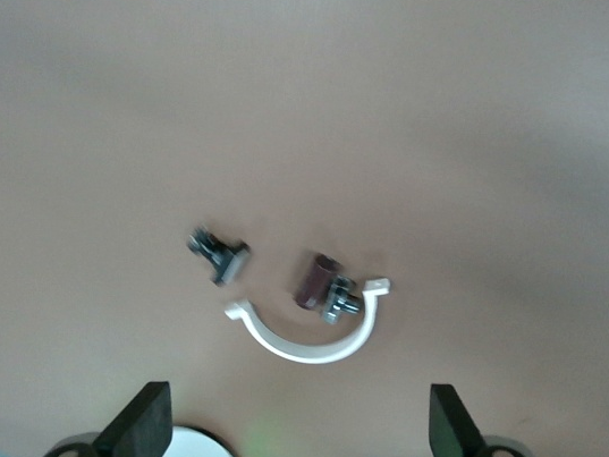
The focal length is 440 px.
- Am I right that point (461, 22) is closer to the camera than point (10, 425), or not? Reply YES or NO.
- YES
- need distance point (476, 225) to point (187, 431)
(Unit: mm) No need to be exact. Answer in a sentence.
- In the real scene, point (476, 225) and point (187, 431) are separated by 505mm, point to point.
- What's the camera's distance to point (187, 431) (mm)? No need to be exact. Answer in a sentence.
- Point (187, 431) lies at roughly 648mm from the camera.
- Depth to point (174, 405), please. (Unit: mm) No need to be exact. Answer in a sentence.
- In camera coordinates, point (174, 405) has a depth of 646mm.
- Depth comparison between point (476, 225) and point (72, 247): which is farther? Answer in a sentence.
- Given point (476, 225) and point (72, 247), the farther one from the lens is point (72, 247).
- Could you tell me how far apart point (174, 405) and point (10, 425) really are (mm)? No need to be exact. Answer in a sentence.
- The straight-line distance between point (174, 405) and point (10, 425) is 312mm.
